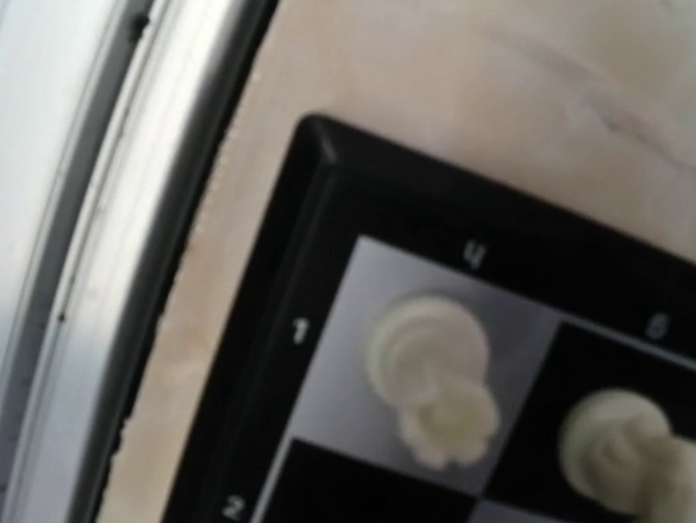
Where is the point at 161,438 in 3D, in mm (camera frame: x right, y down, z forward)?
(-34, 32, 120)

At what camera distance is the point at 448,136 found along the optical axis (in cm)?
11.2

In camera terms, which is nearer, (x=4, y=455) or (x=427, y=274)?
(x=427, y=274)

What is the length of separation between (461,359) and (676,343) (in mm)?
36

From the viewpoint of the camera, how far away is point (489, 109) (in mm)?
111

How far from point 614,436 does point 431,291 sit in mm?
34

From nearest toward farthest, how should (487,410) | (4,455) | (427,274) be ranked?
(487,410), (427,274), (4,455)

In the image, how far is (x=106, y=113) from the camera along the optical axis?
11.1cm

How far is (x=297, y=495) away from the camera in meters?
0.105

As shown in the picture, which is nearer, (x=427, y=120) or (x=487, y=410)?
(x=487, y=410)

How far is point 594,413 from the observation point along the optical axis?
98 mm

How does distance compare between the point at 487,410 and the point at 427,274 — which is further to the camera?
the point at 427,274

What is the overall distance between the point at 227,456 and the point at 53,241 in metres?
0.048

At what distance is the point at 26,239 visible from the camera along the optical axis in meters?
0.114

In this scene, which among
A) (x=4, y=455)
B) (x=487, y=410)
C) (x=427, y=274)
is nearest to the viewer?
(x=487, y=410)

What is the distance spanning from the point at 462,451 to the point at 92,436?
0.077m

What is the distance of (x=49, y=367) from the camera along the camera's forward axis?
11.9 cm

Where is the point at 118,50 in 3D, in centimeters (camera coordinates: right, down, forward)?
(-3.8, -3.5, 10.8)

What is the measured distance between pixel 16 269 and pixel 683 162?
4.69 inches

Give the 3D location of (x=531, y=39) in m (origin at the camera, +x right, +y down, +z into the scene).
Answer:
(0.031, -0.037, 0.109)

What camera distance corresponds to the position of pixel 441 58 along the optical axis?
11.0 centimetres

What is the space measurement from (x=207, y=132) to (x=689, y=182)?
0.084 meters

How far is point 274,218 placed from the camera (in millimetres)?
100
